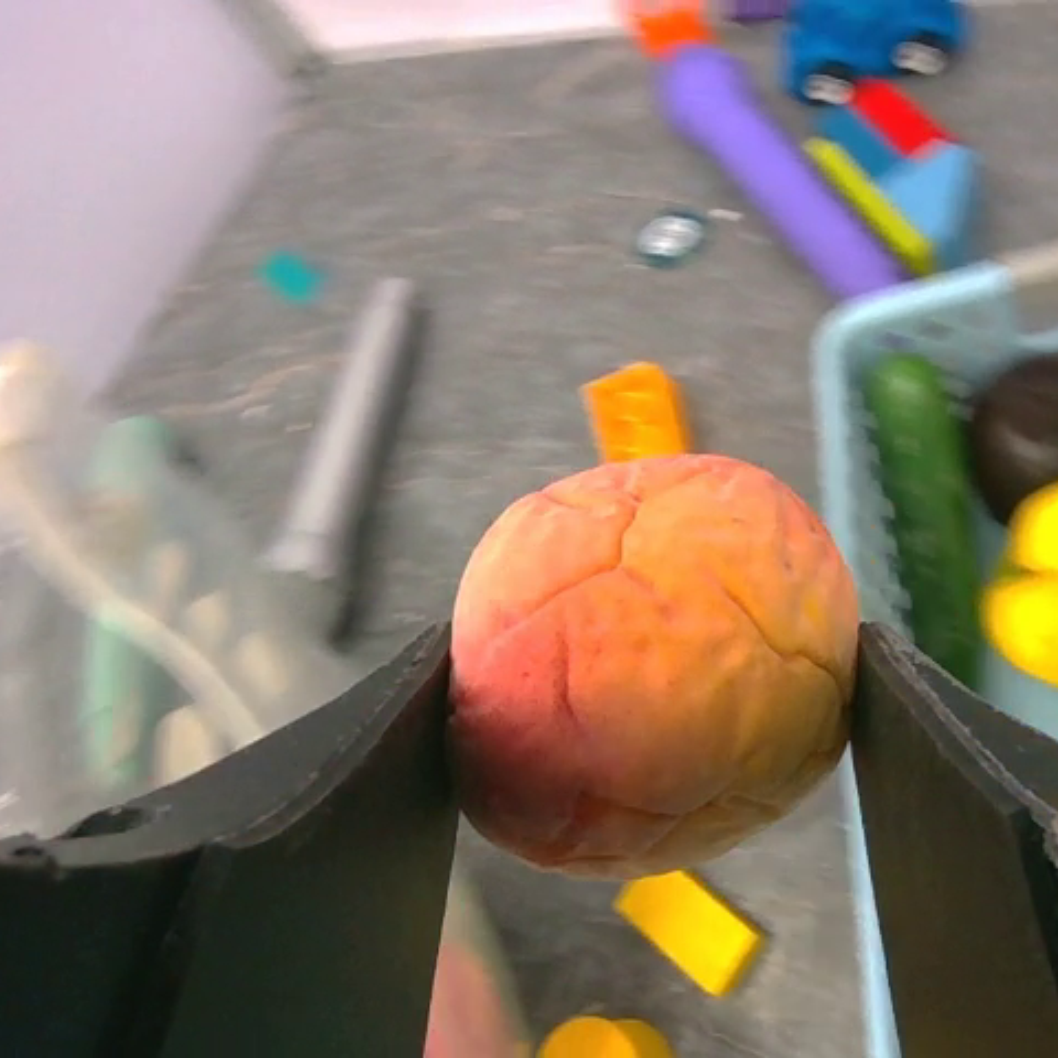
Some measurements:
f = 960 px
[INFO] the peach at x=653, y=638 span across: 5.2 cm
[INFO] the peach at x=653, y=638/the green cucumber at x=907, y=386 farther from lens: the green cucumber
